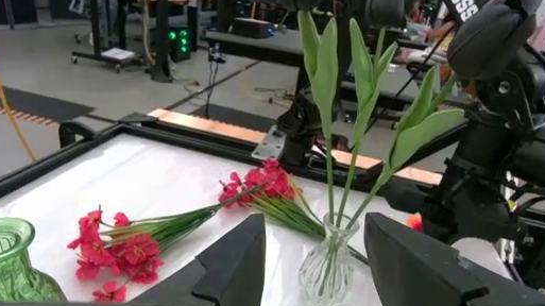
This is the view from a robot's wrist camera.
Along the gripper's pointing direction, how far is the fingertip plane from the dark bloom @ (489,38)? Reply in plain English.
Looks like 107 mm.

Lateral offset, tool tip to the long leaf @ (419,134)? Reply in plain English.
Maybe 87 mm right.

How far is it, along the gripper's heading, from the fingertips to the green vase @ (3,277)? Reply in plain English.
97 mm forward.

Tell me whether the green vase @ (3,277) is above or below the gripper axis in the wrist view, and how far. Reply in plain English.
Moving 91 mm down aligns it.

Robot, is the thin green stem @ (355,153) under 610 mm from your finger tips? Write 1 for yes and 0 for no.
1

Measured only along the gripper's pointing direction, how far away from the fingertips is the long leaf @ (419,134)? Reply in plain English.
Roughly 142 mm.

Does the hand have to go higher or lower in its camera image to point at the dark bloom @ (489,38)? Reply in plain English.
In the picture, up.

